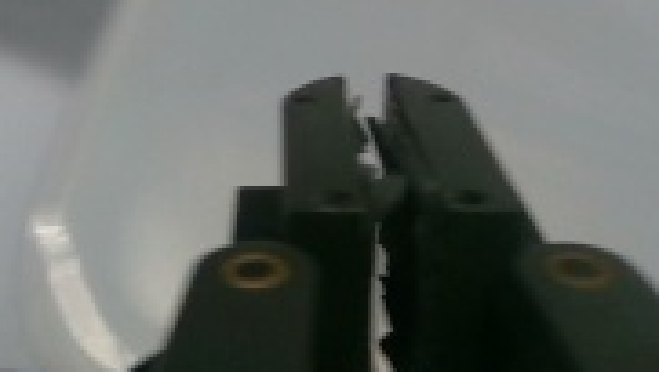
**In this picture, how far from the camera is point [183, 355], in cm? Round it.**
6 cm.

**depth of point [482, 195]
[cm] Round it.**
8 cm.

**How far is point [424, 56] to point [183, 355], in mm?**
166 mm.

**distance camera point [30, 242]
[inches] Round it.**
7 in.

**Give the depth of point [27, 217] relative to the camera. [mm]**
194 mm.

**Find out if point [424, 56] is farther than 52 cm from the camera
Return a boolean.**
False

